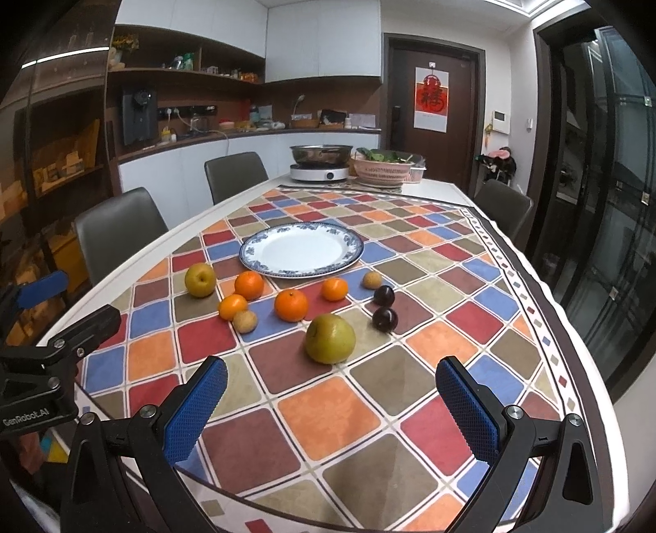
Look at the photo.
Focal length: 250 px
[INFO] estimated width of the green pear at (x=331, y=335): 4.7cm.
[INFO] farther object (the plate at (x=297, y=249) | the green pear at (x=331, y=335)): The plate.
